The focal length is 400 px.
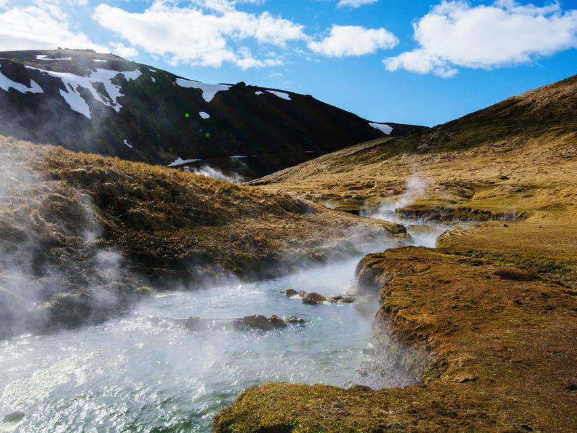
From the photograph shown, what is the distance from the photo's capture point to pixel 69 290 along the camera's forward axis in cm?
1646

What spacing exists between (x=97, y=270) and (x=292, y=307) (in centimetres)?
910

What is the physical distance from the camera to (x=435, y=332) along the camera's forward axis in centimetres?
1059

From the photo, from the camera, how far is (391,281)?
16.0 m

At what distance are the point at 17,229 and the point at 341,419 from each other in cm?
1744

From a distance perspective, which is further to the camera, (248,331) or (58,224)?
(58,224)

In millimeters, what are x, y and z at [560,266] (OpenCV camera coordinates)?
(11290, 2066, 16382)

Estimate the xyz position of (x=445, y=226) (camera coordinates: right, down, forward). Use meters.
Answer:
(17.42, 1.17, 43.97)

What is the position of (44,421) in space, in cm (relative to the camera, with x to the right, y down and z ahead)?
(-555, 466, 917)

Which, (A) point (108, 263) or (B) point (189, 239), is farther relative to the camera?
(B) point (189, 239)

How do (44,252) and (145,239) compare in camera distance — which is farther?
(145,239)

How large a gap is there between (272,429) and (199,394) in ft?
13.3

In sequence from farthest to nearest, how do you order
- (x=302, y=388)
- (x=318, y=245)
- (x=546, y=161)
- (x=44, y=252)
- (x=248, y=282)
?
(x=546, y=161) > (x=318, y=245) > (x=248, y=282) > (x=44, y=252) > (x=302, y=388)

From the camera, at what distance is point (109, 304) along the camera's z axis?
16.6m

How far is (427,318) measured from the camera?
11.4 m

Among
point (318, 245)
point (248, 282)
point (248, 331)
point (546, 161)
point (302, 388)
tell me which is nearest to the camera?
point (302, 388)

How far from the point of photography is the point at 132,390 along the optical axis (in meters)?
10.5

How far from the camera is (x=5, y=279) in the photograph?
15.3 metres

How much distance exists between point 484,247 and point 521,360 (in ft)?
45.2

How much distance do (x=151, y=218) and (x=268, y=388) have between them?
1860cm

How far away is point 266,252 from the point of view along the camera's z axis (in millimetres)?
25726

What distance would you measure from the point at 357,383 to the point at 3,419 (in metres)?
8.47

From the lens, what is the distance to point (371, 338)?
13.7 metres
